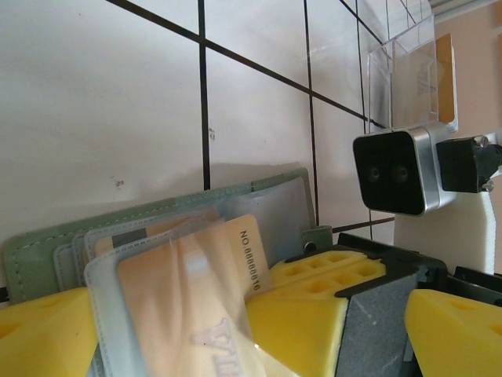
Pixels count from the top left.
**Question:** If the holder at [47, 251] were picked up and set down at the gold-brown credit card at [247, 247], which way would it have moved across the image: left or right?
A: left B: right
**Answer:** B: right

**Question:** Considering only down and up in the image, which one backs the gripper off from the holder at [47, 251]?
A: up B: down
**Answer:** B: down

